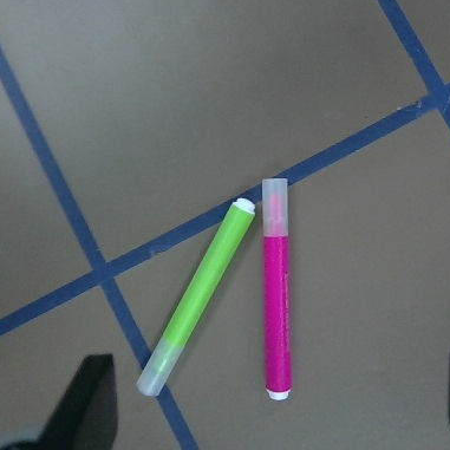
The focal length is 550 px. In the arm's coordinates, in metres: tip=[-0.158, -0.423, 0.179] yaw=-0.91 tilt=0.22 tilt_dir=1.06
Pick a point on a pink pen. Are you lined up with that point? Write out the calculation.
Pink pen: at (274, 187)
Going straight down, the gripper lands at: (286, 288)
Offset right in the image: about -0.005 m
Offset up in the image: about 0.061 m
Image right, in the arm's axes = (cos(yaw), sin(yaw)) = (cos(-0.91), sin(-0.91)) = (0.614, -0.790)
Image up, in the arm's axes = (-sin(yaw), cos(yaw)) = (0.790, 0.614)
Move = offset right * image right + offset up * image up = -0.005 * (0.614, -0.790) + 0.061 * (0.790, 0.614) = (0.045, 0.041) m
Target = tip + move = (-0.158, -0.423) + (0.045, 0.041) = (-0.113, -0.382) m
Distance to move = sqrt(0.045^2 + 0.041^2) = 0.061 m
Lined up (within 0.02 m)? 0.061 >= 0.02, so no
